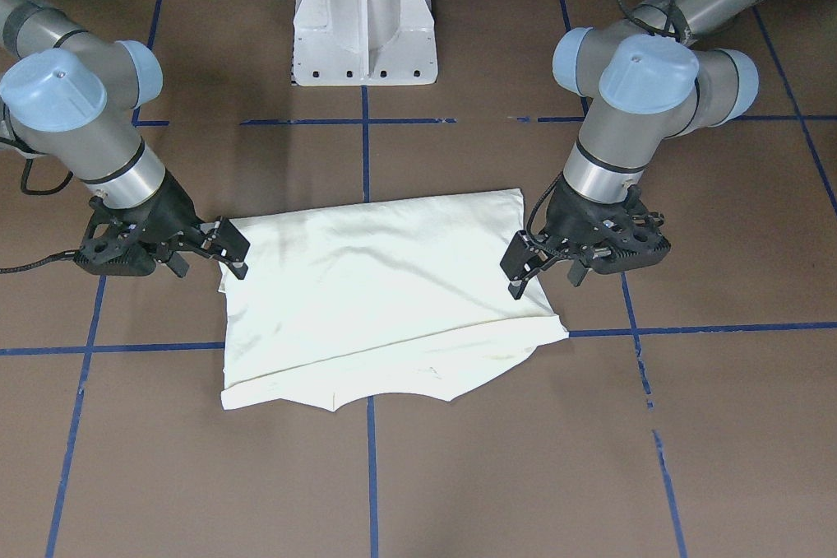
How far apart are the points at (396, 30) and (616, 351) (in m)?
0.681
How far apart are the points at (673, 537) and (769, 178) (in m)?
0.630
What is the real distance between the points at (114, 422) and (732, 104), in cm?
83.9
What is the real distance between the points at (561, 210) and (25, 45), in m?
0.629
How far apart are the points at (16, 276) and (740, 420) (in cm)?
107.4
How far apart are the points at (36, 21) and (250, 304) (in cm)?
42.3
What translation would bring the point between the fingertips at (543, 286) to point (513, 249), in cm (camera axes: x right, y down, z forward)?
-5.4, -4.6, -7.9
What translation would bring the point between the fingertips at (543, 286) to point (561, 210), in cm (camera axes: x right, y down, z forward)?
-0.9, -8.8, -12.0
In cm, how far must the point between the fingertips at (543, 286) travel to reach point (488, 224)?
18.3
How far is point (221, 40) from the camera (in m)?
1.061
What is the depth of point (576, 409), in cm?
80.7
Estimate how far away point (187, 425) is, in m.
0.774
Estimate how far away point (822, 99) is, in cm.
106.9
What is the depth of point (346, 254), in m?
0.878
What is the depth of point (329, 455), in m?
0.765
